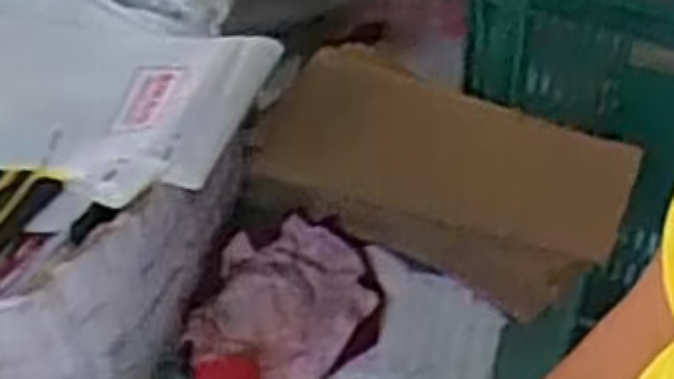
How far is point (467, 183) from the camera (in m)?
0.91
